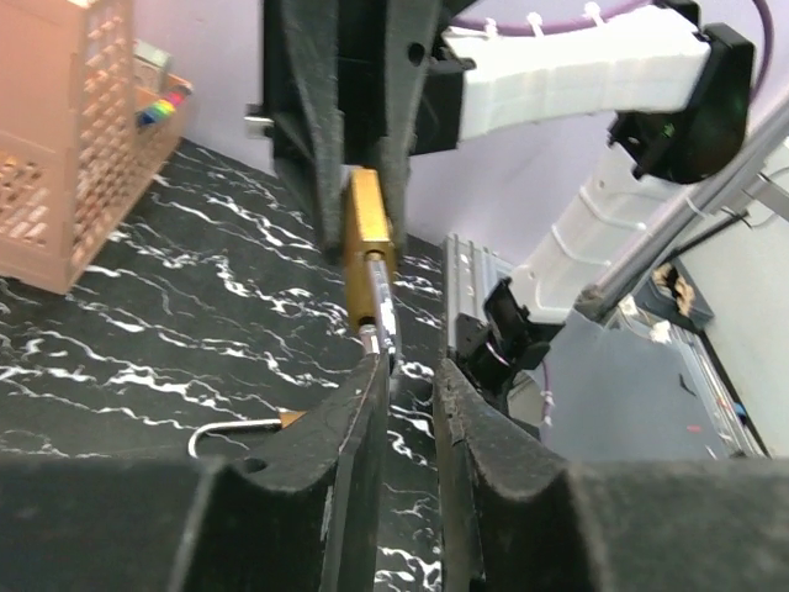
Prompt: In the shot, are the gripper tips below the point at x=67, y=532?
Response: No.

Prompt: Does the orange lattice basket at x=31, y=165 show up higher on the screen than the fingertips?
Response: Yes.

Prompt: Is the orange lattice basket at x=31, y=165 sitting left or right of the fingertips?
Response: The lateral correction needed for the orange lattice basket at x=31, y=165 is to the left.

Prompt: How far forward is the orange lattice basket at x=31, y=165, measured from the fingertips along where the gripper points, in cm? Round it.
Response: The forward distance from the fingertips along the gripper's axis to the orange lattice basket at x=31, y=165 is 26 centimeters.

